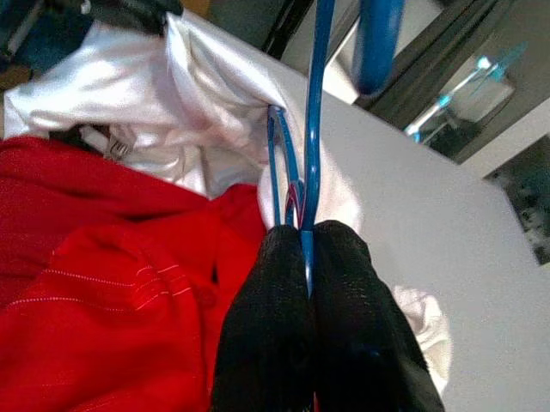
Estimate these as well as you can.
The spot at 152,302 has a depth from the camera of 177 millimetres.
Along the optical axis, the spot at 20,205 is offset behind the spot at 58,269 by 66 millimetres.
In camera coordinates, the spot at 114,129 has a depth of 272 millimetres.
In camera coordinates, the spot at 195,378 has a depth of 176 millimetres.
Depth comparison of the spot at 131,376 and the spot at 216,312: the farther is the spot at 216,312.
